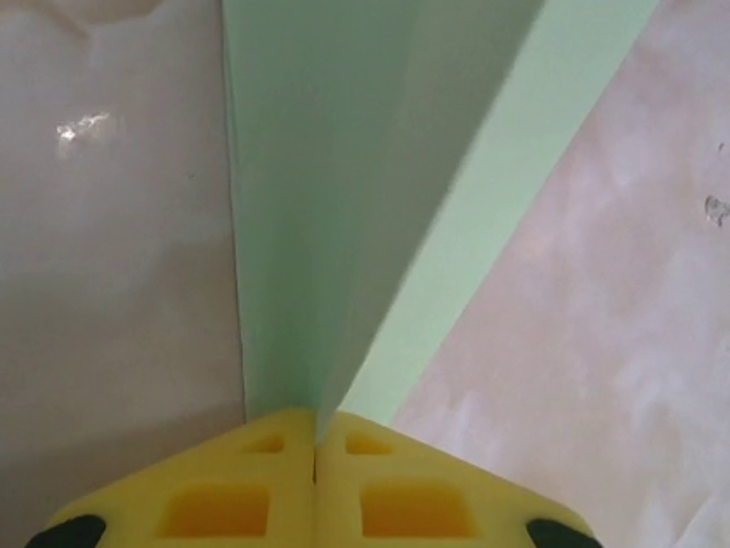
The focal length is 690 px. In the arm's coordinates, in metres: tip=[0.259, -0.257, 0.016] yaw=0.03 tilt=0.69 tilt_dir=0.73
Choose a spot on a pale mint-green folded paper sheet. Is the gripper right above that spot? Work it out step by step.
Pale mint-green folded paper sheet: at (410, 35)
Going straight down, the gripper lands at: (306, 439)
Gap right in the image ≈ 0.017 m
Gap up in the image ≈ 0.059 m
Image right, in the arm's axes = (cos(yaw), sin(yaw)) = (cos(0.03), sin(0.03)) = (1.000, 0.030)
Image up, in the arm's axes = (-sin(yaw), cos(yaw)) = (-0.030, 1.000)
Move = gap right × image right + gap up × image up = 0.017 × (1.000, 0.030) + 0.059 × (-0.030, 1.000) = (0.015, 0.060) m
Target = tip + move = (0.259, -0.257) + (0.015, 0.060) = (0.274, -0.197) m
Length of the move = √(0.015² + 0.060²) = 0.062 m
Lined up (within 0.02 m)? 0.062 ≥ 0.02, so no
